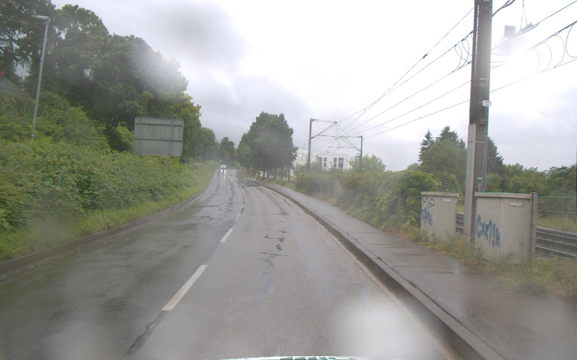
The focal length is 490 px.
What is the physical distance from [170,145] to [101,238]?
21.6m

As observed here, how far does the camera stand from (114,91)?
135ft

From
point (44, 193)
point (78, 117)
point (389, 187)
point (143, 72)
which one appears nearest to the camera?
point (44, 193)

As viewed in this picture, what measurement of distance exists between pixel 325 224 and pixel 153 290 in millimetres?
9538

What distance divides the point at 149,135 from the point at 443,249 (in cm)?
2662

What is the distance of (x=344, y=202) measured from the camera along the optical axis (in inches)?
926

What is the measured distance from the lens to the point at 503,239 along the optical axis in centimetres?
761

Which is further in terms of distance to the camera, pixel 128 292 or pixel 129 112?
pixel 129 112

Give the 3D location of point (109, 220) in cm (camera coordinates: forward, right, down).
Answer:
(1287, -487, 111)

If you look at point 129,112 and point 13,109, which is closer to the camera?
point 13,109

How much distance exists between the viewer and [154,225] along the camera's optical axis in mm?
17902

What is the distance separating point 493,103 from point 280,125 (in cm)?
6678

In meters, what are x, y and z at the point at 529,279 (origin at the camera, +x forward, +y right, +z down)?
(6.36, 3.10, 1.28)

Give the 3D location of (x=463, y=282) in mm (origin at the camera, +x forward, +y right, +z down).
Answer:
(6715, 2356, 1398)

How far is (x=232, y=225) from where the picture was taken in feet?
50.4

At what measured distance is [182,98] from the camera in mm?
74257

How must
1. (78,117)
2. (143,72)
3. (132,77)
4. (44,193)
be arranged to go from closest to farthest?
(44,193) → (78,117) → (143,72) → (132,77)

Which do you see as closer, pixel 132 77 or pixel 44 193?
pixel 44 193

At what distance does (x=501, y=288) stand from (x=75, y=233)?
347 inches

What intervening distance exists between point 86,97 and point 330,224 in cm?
3419

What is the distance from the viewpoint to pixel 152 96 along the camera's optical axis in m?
43.6

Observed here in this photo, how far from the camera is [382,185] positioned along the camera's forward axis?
15.8 metres

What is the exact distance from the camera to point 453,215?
10673mm
